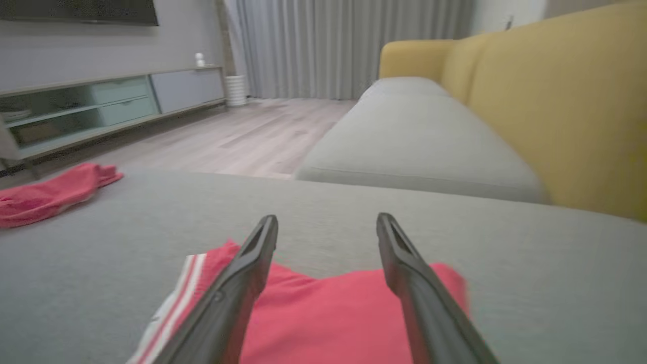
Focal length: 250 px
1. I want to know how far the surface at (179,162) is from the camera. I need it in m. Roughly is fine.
1.6 m
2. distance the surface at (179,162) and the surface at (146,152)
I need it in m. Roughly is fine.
0.4 m
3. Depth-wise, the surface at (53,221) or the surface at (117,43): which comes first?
the surface at (53,221)
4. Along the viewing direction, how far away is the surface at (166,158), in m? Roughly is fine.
1.7 m
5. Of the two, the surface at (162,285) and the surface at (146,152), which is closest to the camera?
the surface at (162,285)
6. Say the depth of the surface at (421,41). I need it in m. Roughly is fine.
2.4 m
